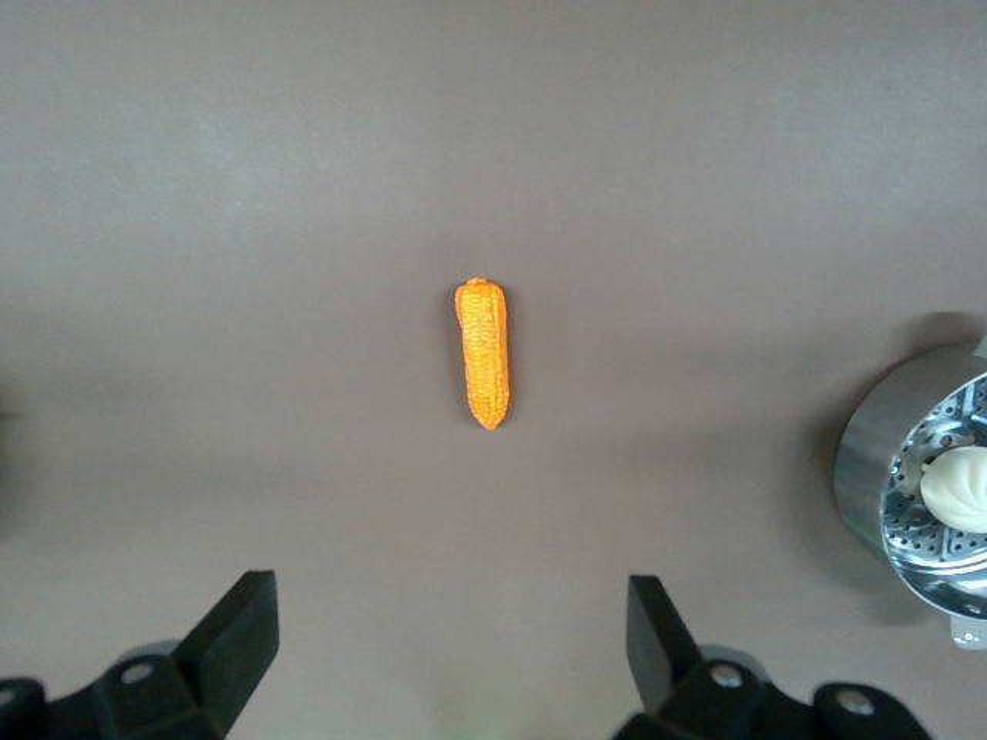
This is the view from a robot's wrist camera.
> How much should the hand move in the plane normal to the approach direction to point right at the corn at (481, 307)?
0.1 centimeters to the right, 7.4 centimeters up
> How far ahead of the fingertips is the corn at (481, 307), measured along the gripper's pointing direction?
34.9 centimeters
